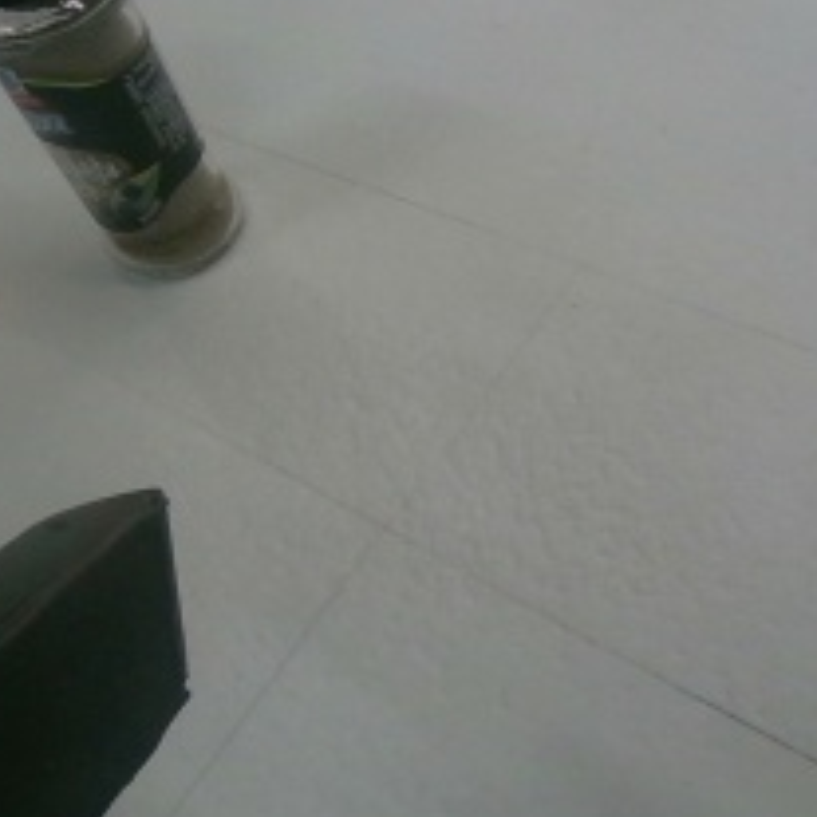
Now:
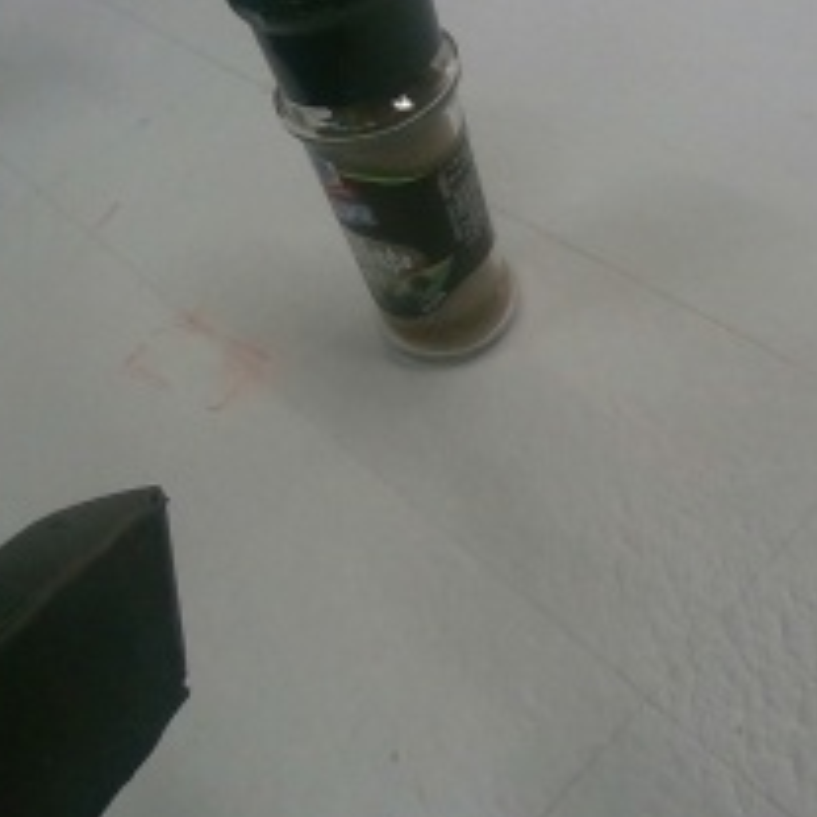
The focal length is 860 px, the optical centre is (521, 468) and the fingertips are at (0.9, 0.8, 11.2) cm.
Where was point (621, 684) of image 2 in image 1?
[360, 521]
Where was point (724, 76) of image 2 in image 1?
out of view
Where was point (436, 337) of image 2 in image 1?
[163, 249]
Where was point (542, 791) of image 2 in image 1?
[296, 621]
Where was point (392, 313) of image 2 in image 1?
[114, 230]
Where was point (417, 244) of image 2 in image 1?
[120, 151]
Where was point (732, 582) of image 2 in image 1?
[452, 420]
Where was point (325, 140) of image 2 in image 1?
out of view
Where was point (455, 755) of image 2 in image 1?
[215, 608]
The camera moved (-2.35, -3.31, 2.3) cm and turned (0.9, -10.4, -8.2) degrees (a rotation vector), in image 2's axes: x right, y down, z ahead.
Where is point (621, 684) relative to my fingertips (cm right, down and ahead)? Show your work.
Same point in image 1: (360, 521)
Lens distortion: small
With the camera's turn undone = (360, 521) rotated by (-0.9, 10.4, 8.2) degrees = (511, 521)
Shift in y = 521 − 684 = -163 px
Pixels from centre = 521 − 468 = 53 px
Depth = (focal length × move down − pixels from centre × move ahead) ÷ shift = (860 × (-3.31) − 53 × 2.3) ÷ (-163) = (-2846.6 − 121.9) ÷ (-163) = -2968.5 ÷ (-163) = 18.2 cm
Right of the camera = (x − centre x) × depth ÷ focal length = (621 − 521) × 18.2 ÷ 860 = 2.1 cm
Down from the camera = (y − centre y) × depth ÷ focal length = (684 − 468) × 18.2 ÷ 860 = 4.6 cm
Offset = (right, down, depth) − fingertips = (2.1, 4.6, 18.2) − (0.9, 0.8, 11.2) = (1.2, 3.8, 7.0) cm
Is that point where the fingertips would close? no
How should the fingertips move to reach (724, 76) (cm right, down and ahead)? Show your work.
Same point in image 1: out of view, so can't triangulate
Depth ≈ 29.3 cm
Right of the camera = (x − centre x) × depth ÷ focal length = (724 − 521) × 29.3 ÷ 860 = 6.9 cm
Down from the camera = (y − centre y) × depth ÷ focal length = (76 − 468) × 29.3 ÷ 860 = -13.4 cm
Offset = (right, down, depth) − fingertips = (6.9, -13.4, 29.3) − (0.9, 0.8, 11.2) = (6.0, -14.2, 18.1) cm
Is that point where the fingertips would close? no
